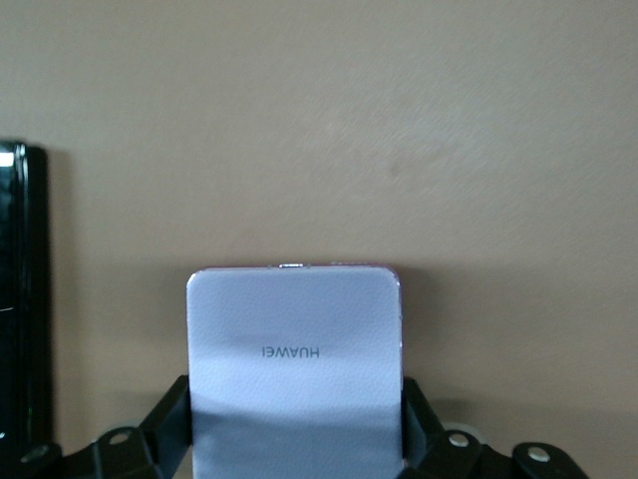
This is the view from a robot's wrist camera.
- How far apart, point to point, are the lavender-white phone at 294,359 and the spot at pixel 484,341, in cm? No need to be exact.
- 7 cm
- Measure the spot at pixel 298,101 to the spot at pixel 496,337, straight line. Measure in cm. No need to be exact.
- 11 cm
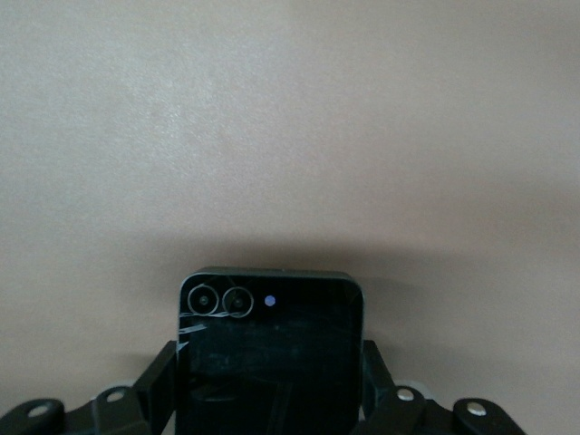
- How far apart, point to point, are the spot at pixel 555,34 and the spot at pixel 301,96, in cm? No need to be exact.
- 13 cm
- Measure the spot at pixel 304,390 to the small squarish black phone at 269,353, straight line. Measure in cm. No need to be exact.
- 2 cm
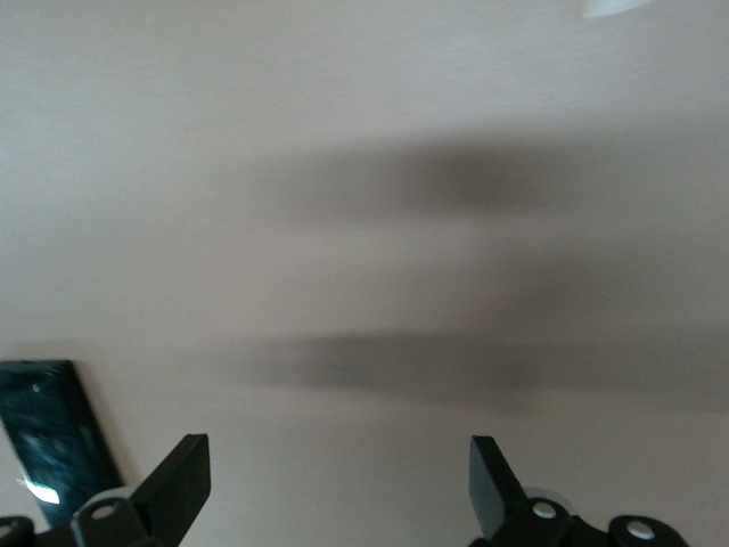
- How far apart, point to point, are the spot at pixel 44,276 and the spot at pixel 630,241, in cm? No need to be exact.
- 30 cm
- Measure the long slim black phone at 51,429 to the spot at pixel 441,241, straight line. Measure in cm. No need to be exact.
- 27 cm
